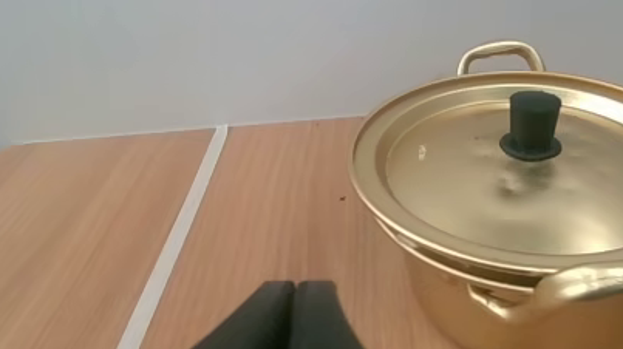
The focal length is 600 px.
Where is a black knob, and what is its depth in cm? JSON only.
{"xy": [534, 108], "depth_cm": 26.4}
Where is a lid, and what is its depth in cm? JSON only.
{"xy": [537, 170], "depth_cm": 26.3}
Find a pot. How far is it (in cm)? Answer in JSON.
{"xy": [558, 207], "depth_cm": 24.4}
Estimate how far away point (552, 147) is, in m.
0.274
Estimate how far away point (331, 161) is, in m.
0.443
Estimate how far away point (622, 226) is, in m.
0.233
